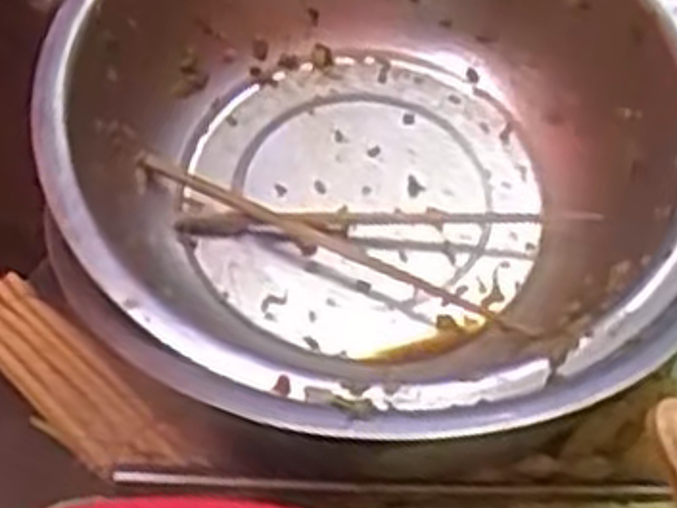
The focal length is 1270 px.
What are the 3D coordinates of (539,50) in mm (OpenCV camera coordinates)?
(117, -119, 752)

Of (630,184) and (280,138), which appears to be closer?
(630,184)

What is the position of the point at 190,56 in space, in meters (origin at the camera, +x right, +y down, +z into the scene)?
(-0.091, -0.121, 0.771)

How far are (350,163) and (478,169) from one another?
76mm

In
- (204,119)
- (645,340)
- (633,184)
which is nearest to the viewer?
(645,340)

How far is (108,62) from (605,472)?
1.126ft

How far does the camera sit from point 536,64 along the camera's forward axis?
757mm

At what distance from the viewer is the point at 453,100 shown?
781 millimetres

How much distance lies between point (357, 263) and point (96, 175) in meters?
0.153

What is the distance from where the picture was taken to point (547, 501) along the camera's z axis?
64.0cm

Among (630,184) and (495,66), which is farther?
(495,66)

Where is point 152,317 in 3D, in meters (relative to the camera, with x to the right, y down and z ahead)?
(-0.085, 0.029, 0.578)

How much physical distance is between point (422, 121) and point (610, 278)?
16.4 cm

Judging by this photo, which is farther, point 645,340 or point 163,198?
point 163,198

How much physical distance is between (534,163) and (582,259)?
0.256 feet

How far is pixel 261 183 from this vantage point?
0.745m

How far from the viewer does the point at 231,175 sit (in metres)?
0.748

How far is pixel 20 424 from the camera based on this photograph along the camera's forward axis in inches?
27.44

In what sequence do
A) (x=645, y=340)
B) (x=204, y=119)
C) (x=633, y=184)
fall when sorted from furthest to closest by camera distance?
(x=204, y=119)
(x=633, y=184)
(x=645, y=340)

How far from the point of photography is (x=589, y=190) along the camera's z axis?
28.52 inches

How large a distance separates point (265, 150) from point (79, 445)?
21.0 centimetres

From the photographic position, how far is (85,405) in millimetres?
671

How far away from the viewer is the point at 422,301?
2.314 ft
